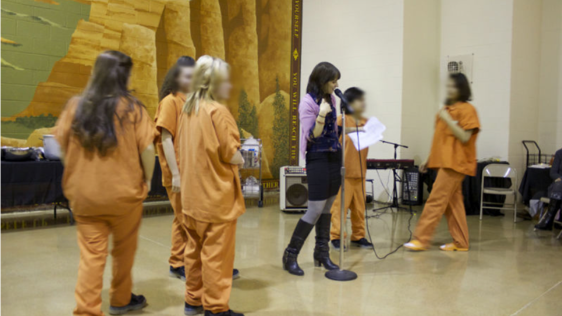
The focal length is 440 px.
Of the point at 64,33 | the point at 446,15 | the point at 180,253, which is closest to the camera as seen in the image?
the point at 180,253

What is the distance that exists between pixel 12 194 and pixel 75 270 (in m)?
1.20

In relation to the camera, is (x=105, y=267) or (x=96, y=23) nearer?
(x=105, y=267)

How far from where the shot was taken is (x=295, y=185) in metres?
5.50

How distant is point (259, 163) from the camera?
6234 millimetres

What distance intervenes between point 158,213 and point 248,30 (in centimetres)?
337

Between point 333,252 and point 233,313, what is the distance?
63.6 inches

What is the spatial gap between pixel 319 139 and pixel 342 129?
16 centimetres

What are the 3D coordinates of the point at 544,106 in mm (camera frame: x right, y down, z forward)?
(3814, -740, 6371)

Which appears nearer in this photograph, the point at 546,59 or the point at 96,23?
the point at 96,23

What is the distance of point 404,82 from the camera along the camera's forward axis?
6.40 m

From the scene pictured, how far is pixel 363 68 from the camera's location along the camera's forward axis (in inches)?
267

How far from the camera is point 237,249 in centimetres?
370

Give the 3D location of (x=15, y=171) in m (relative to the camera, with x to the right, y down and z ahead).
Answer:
(-0.72, 0.04, 1.19)

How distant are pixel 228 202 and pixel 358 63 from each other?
530 cm

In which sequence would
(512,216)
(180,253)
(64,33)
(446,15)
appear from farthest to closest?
(446,15) → (512,216) → (64,33) → (180,253)

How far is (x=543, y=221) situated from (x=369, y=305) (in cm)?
324

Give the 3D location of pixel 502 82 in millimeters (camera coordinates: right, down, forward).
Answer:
(3086, -1055, 6129)

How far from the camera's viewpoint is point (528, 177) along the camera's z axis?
527 cm

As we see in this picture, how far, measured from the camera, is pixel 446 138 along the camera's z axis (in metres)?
3.55

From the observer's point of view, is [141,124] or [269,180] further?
[269,180]

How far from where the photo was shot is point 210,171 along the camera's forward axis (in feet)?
6.50

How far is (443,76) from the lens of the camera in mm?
6145
